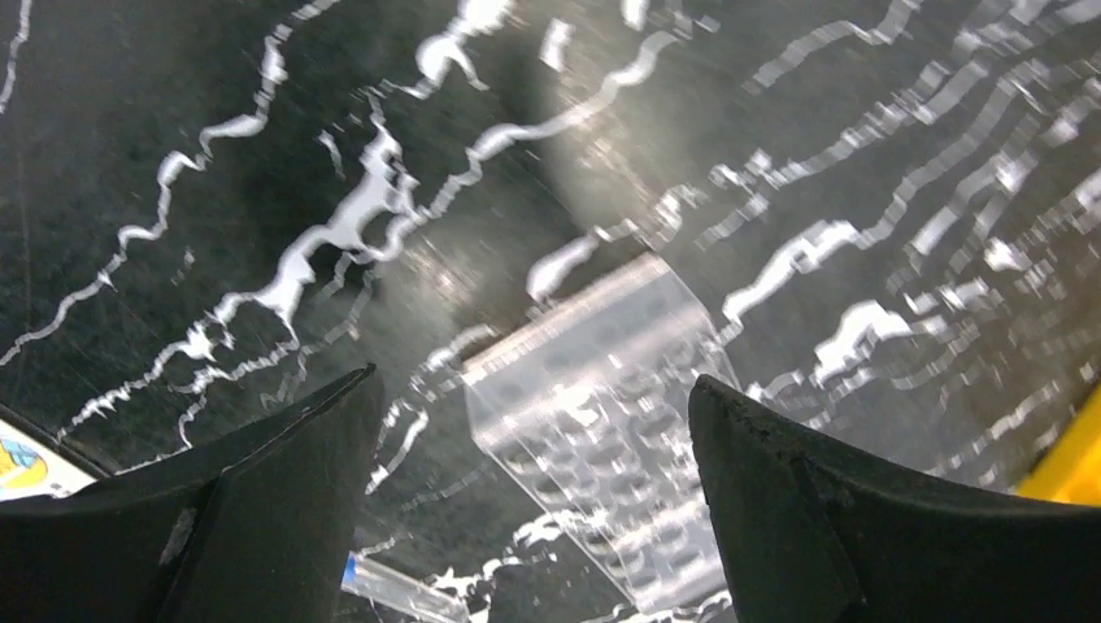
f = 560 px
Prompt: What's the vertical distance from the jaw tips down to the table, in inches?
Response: 1.5

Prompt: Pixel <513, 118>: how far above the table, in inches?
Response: 0.0

